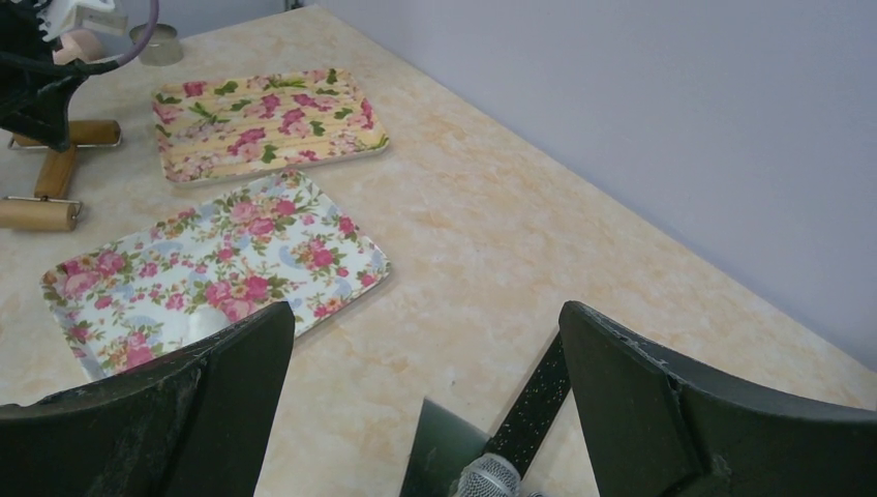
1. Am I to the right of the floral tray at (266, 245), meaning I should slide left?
yes
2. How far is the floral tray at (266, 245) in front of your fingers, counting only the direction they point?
Roughly 260 mm.
